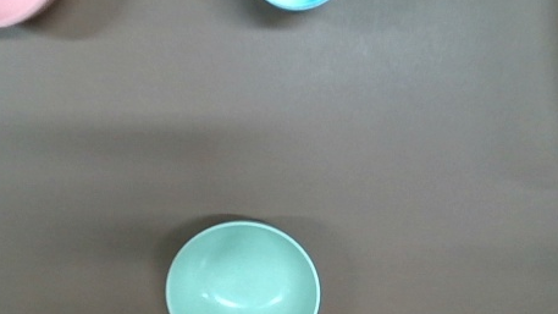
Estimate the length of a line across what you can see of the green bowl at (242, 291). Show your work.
Physical size: about 14.2 cm
Edges: (165, 292), (320, 292)
Size in pixels = 320 - 165 = 155 px
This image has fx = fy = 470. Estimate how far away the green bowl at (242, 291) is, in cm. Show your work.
Depth = focal length * physical size / size in pixels = 470 * 14.2 / 155 = 43.1 cm
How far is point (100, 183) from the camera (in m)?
0.443
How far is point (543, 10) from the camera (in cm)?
38.8
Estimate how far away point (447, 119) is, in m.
0.416
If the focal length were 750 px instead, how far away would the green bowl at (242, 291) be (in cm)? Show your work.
Depth = focal length * physical size / size in pixels = 750 * 14.2 / 155 = 68.7 cm
